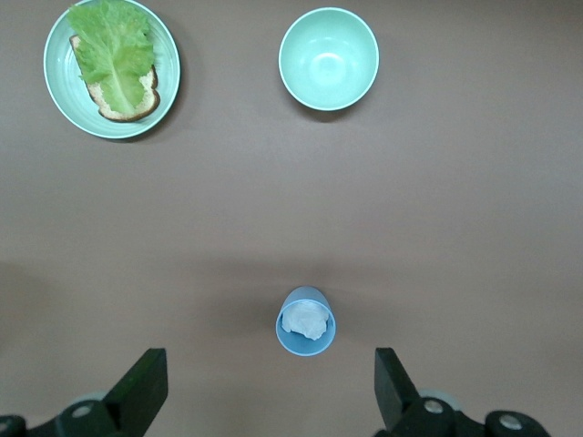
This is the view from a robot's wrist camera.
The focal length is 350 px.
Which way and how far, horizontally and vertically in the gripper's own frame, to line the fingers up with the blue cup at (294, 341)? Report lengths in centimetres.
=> It's 1.0 cm right and 13.7 cm down.
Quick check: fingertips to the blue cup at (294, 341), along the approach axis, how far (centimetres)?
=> It's 32.7 cm.
